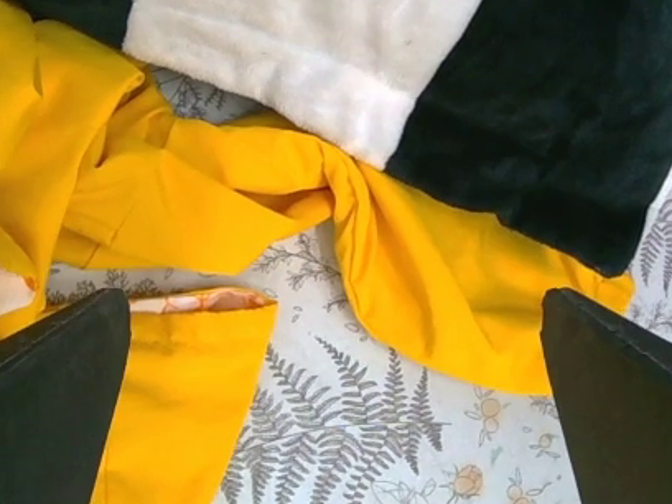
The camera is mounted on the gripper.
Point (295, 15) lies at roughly 0.31 meters from the camera.
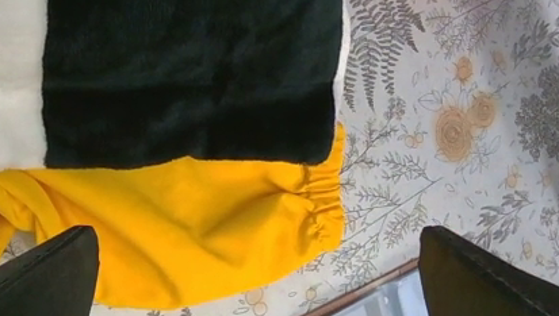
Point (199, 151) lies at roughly 0.29 meters from the camera.
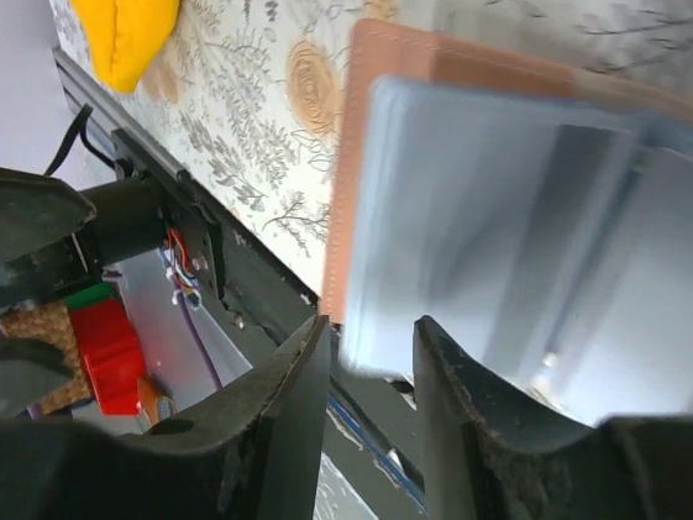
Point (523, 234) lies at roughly 0.14 meters from the camera.
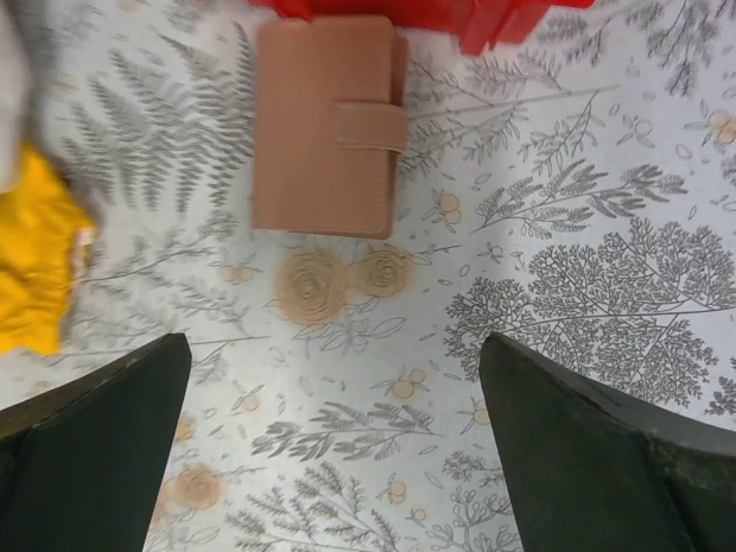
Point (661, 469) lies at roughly 0.07 meters from the camera.
